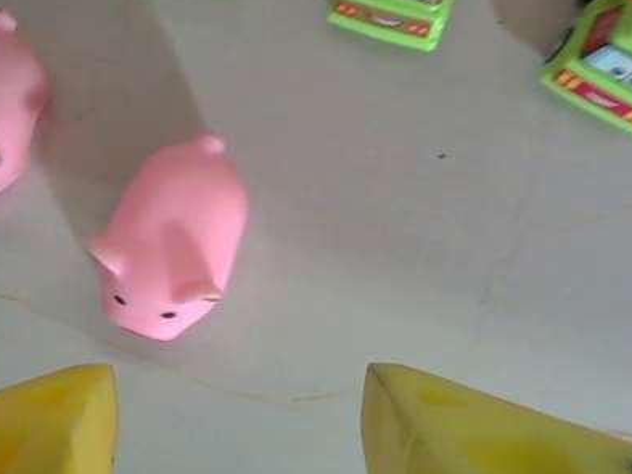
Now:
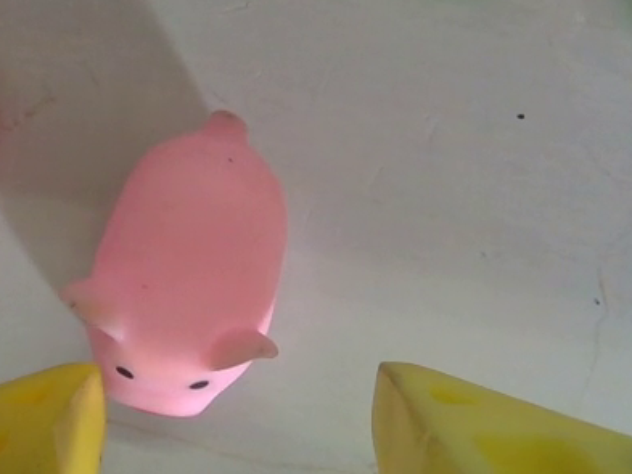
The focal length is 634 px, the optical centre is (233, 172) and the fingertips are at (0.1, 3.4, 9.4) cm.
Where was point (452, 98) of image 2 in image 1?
[390, 137]
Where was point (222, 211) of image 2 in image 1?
[198, 199]
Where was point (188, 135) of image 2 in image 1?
[181, 145]
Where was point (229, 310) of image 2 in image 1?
[195, 267]
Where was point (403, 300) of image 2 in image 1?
[333, 282]
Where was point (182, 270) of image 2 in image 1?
[166, 236]
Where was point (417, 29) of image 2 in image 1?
[369, 83]
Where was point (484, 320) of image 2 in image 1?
[393, 305]
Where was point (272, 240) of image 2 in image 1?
[231, 223]
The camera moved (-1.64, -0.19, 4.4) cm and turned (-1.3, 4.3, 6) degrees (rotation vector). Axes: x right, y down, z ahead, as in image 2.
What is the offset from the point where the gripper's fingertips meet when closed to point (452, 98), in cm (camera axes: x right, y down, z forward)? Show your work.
Match in image 1: (390, 137)
Lens distortion: small
Corrected for the turn = (390, 137) rotated by (1.3, -4.3, -6) degrees = (335, 110)
Shift in x = 335 - 452 = -117 px
Pixels from centre = 335 - 233 = 102 px
Depth = (focal length × move right - pixels from centre × move ahead) / shift = (634 × (-1.64) - 102 × 4.4) / (-117) = (-1039.76 - 448.8) / (-117) = -1488.56 / (-117) = 12.7 cm
Right of the camera = (x - centre x) × depth / focal length = (452 - 233) × 12.7 / 634 = 4.4 cm
Down from the camera = (y - centre y) × depth / focal length = (98 - 172) × 12.7 / 634 = -1.5 cm
From the fingertips = (right, down, depth) - fingertips = (4.4, -1.5, 12.7) - (0.1, 3.4, 9.4) = (4.3, -4.9, 3.3) cm
Between the fingers? no
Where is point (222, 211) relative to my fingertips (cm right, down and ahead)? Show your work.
Match in image 1: (198, 199)
Lens distortion: small
Corrected for the turn = (198, 199) rotated by (1.3, -4.3, -6) degrees = (152, 191)
Shift in x = 152 - 222 = -70 px
Pixels from centre = 152 - 233 = -81 px
Depth = (focal length × move right - pixels from centre × move ahead) / shift = (634 × (-1.64) - (-81) × 4.4) / (-70) = (-1039.76 - (-356.4)) / (-70) = -683.36 / (-70) = 9.8 cm
Right of the camera = (x - centre x) × depth / focal length = (222 - 233) × 9.8 / 634 = -0.2 cm
Down from the camera = (y - centre y) × depth / focal length = (211 - 172) × 9.8 / 634 = 0.6 cm
From the fingertips = (right, down, depth) - fingertips = (-0.2, 0.6, 9.8) - (0.1, 3.4, 9.4) = (-0.3, -2.8, 0.4) cm
Between the fingers? no
